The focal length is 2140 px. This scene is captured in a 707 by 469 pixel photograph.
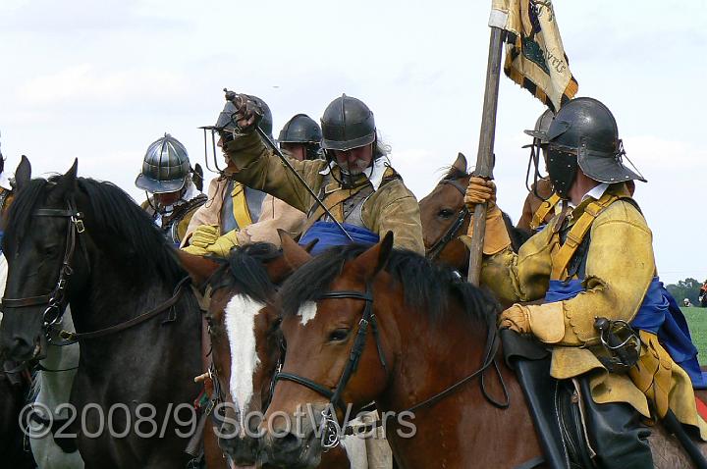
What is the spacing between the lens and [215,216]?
17.7m

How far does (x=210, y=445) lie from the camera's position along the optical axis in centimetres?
1348

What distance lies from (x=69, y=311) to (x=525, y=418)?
612 cm

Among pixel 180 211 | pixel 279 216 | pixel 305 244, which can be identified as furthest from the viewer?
pixel 180 211

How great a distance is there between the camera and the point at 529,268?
1237 centimetres

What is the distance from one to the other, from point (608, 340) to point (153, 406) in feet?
15.0

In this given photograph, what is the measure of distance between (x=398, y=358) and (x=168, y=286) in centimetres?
506

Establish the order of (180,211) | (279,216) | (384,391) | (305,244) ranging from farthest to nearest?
(180,211)
(279,216)
(305,244)
(384,391)

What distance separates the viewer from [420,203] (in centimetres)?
2089

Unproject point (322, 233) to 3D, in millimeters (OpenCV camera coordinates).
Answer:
(-204, -10, 14141)

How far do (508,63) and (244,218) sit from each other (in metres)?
4.11

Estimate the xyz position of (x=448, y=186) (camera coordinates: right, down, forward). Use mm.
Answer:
(928, -466, 21000)

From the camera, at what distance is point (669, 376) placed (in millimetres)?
11219

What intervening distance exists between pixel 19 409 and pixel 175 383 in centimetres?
291

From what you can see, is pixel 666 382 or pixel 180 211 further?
pixel 180 211

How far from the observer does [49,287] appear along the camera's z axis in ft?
46.0

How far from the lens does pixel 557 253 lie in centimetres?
1180

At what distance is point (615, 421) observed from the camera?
10508 mm

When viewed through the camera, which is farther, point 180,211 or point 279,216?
point 180,211

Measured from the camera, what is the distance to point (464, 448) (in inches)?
411

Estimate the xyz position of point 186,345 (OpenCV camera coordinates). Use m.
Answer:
(-1.15, 0.76, 14.68)

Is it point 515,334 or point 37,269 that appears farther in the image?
point 37,269

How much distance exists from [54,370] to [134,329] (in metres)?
1.23
